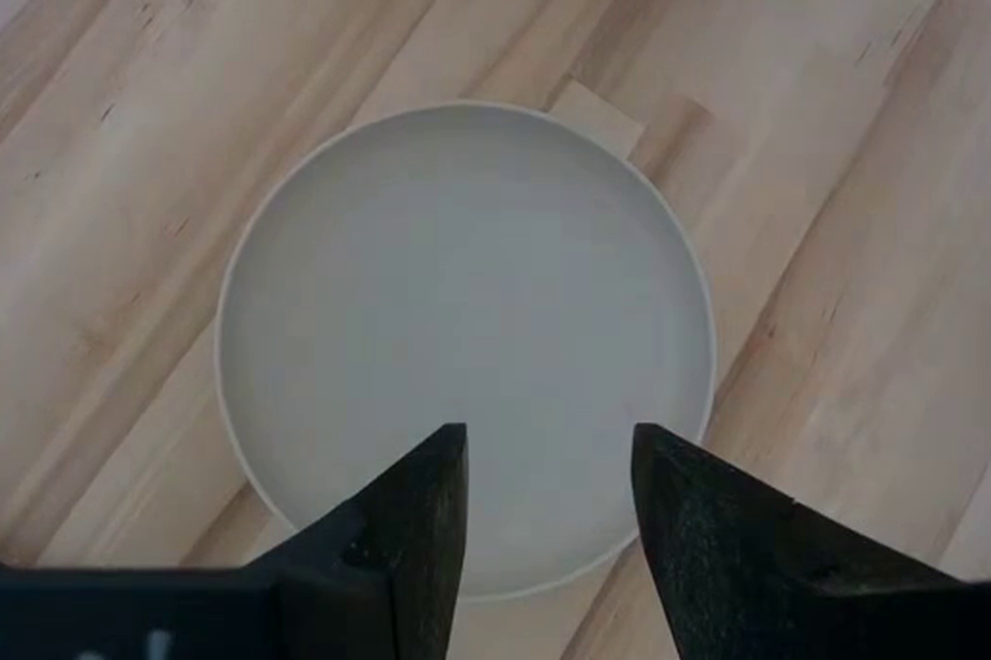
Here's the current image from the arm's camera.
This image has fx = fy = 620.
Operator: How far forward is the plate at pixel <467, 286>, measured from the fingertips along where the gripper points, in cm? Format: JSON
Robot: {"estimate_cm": 17.4}
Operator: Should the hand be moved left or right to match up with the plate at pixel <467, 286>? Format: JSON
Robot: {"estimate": "left"}
